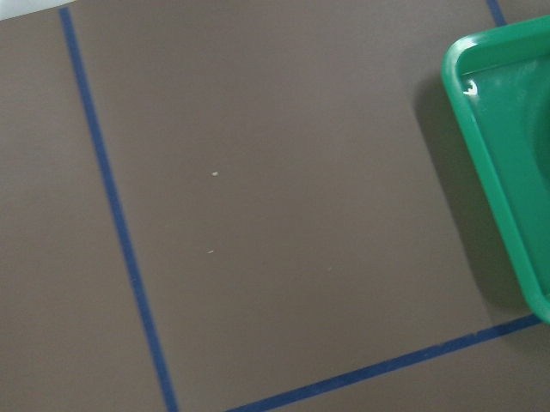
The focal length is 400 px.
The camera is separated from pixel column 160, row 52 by 37.3cm.
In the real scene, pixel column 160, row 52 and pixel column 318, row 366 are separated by 31.7cm, point to point.
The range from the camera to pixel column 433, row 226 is 35.9cm.
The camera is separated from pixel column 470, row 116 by 33.8cm.
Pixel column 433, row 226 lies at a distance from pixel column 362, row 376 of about 14.6cm.
